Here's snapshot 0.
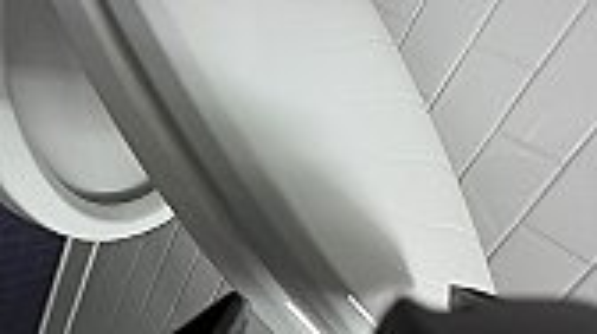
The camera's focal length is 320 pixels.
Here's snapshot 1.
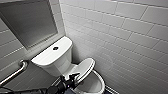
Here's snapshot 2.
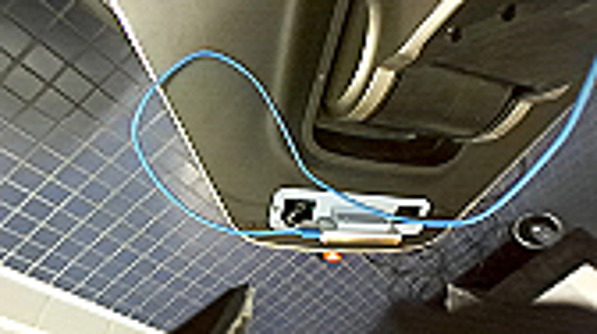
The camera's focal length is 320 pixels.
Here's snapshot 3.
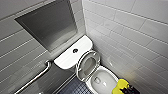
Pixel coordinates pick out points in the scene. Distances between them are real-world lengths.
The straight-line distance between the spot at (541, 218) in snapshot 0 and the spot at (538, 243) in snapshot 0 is 3cm.
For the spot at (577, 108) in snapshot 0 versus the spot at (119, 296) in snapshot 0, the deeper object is the spot at (119, 296) in snapshot 0.
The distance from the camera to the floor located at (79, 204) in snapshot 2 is 68cm.
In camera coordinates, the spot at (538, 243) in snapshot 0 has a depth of 36cm.
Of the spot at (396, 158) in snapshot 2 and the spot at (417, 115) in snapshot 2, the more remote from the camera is the spot at (396, 158) in snapshot 2.
